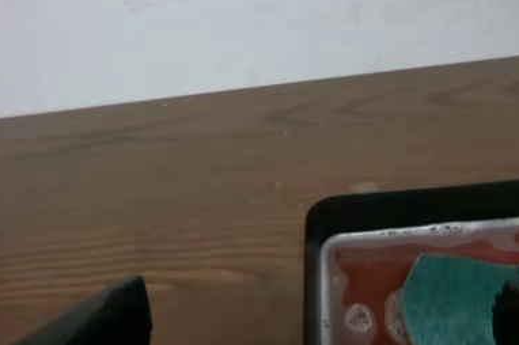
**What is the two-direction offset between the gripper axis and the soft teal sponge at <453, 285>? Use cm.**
Go 7.6 cm to the right and 11.3 cm down.

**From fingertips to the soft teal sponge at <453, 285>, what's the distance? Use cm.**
18.3 cm, roughly.

